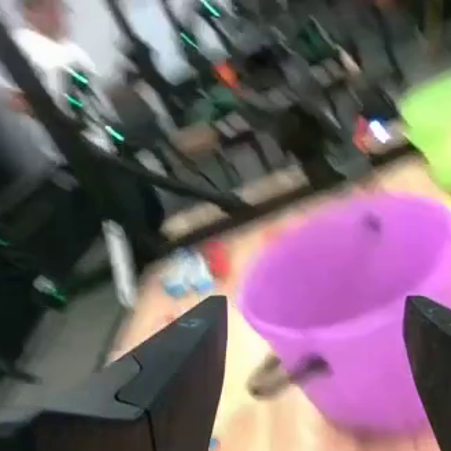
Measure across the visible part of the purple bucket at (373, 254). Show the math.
Actual size ≈ 18.4 cm
Opposite edges: (316, 404), (390, 195)
Size in the image = √((390 - 316)² + (404 - 195)²) = 222 px
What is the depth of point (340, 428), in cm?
36.3
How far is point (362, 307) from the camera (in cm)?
44.4
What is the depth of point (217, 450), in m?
0.398
